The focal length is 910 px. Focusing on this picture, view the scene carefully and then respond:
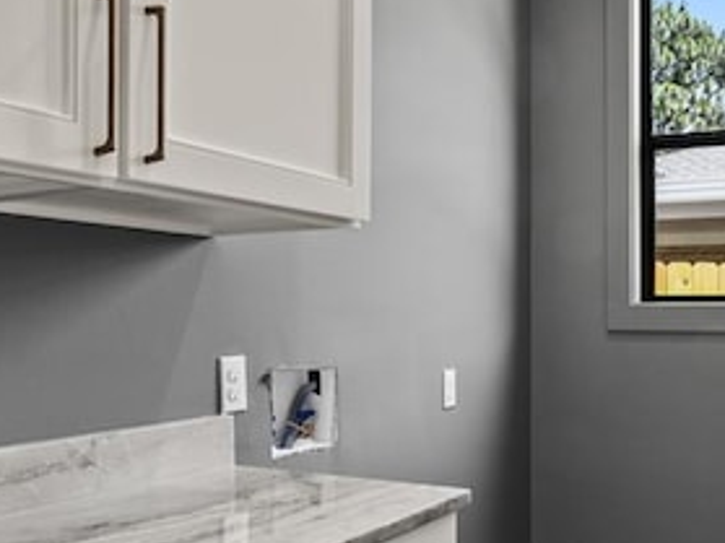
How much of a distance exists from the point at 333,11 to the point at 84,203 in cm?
50

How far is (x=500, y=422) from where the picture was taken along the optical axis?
2811mm

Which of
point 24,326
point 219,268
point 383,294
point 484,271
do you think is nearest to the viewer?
point 24,326

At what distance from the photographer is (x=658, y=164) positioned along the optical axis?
2.92 metres

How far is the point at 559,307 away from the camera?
9.77 ft

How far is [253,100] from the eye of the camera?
4.60 ft

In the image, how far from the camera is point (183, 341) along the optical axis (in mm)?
1740

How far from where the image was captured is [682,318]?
8.99ft

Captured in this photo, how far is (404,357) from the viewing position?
2351 millimetres

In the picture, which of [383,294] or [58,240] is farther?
[383,294]

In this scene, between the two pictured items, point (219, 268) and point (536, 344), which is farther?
point (536, 344)

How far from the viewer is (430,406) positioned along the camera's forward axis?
2.44 metres

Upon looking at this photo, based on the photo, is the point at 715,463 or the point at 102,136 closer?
the point at 102,136

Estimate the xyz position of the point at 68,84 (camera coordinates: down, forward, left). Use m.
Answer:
(-0.21, 1.16, 0.33)

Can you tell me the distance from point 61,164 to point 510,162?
1.97m

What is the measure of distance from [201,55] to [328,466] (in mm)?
1039

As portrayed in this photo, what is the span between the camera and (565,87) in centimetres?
301

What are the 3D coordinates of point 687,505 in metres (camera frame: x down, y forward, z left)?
(0.74, 2.70, -1.02)

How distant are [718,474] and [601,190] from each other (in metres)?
0.99

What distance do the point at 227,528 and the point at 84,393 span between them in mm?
390

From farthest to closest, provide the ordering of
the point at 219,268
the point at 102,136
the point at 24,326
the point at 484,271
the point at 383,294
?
1. the point at 484,271
2. the point at 383,294
3. the point at 219,268
4. the point at 24,326
5. the point at 102,136

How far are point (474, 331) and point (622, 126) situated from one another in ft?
2.80

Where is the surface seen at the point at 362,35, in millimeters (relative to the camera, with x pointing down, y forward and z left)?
(-400, 1612, -8)
